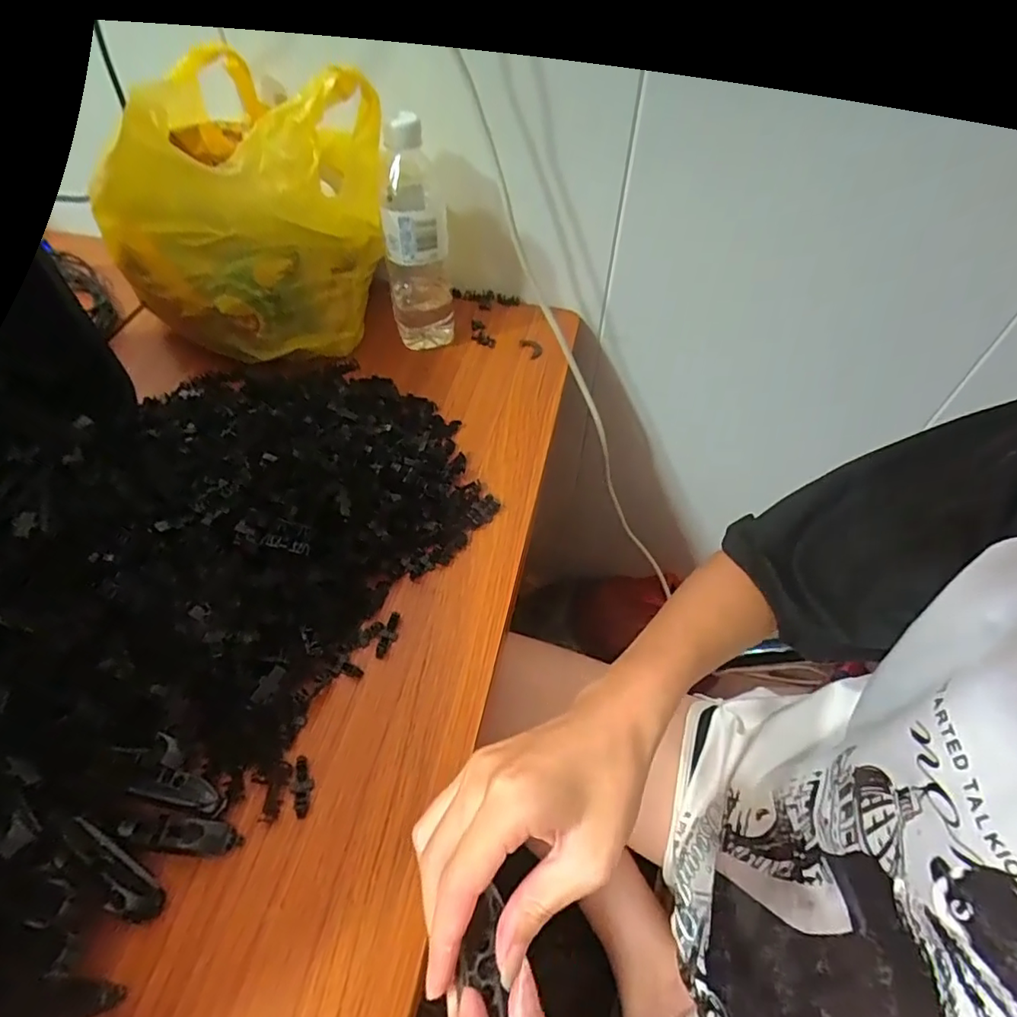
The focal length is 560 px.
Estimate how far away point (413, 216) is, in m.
0.521
